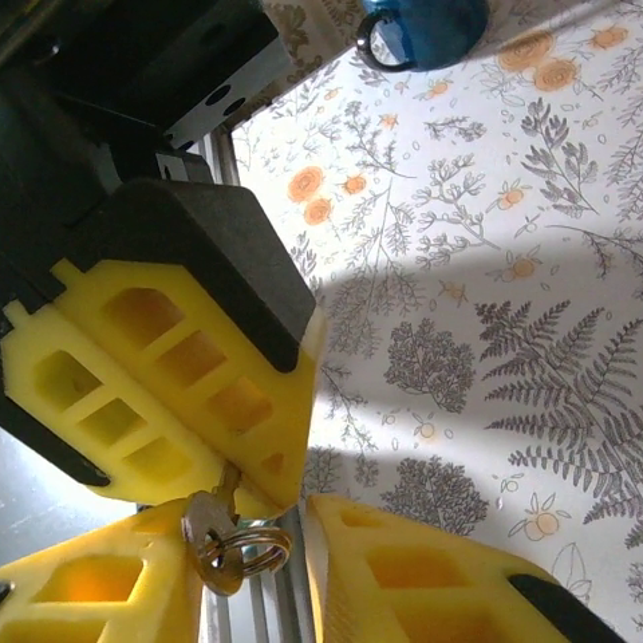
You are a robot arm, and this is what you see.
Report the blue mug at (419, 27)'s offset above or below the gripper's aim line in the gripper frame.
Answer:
4.3 inches up.
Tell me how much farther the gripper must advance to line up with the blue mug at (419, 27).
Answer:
15.9 inches.
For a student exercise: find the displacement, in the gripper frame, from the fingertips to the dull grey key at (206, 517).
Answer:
0.3 inches to the left, 0.3 inches up, 0.3 inches back.
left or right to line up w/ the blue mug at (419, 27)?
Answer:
Right.
